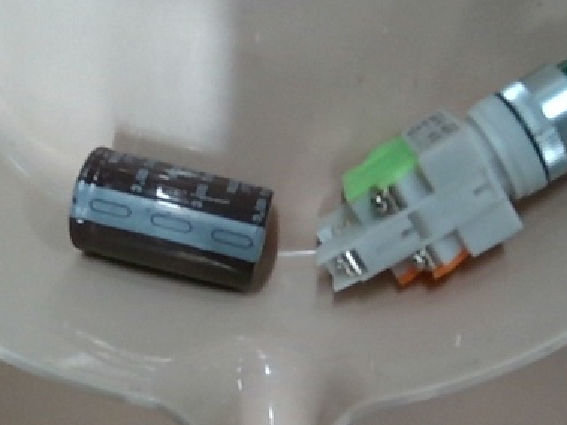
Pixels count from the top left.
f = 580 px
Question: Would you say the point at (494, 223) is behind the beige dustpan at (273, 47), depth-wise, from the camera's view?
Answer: Nope

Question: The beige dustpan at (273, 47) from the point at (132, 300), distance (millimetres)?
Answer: 87 mm

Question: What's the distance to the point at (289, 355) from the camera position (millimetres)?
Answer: 156 mm

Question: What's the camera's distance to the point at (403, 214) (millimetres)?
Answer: 161 mm

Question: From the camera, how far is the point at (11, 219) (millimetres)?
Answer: 169 mm

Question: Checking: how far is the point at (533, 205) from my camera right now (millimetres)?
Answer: 163 mm

